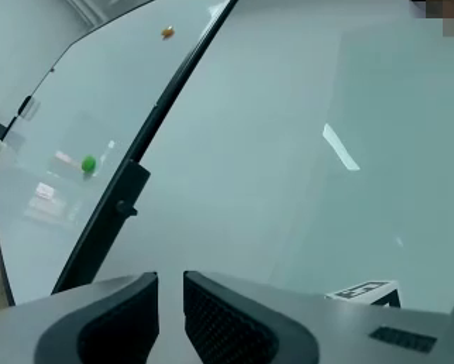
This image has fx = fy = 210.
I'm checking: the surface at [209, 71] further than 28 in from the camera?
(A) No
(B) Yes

B

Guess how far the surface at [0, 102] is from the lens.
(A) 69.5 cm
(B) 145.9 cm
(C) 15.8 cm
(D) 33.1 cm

B

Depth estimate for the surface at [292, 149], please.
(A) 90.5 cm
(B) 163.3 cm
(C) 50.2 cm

A

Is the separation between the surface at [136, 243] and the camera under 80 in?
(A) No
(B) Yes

B

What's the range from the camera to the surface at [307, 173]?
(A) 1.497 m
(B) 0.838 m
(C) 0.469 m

B

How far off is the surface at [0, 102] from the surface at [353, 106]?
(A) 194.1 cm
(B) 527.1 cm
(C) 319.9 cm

C

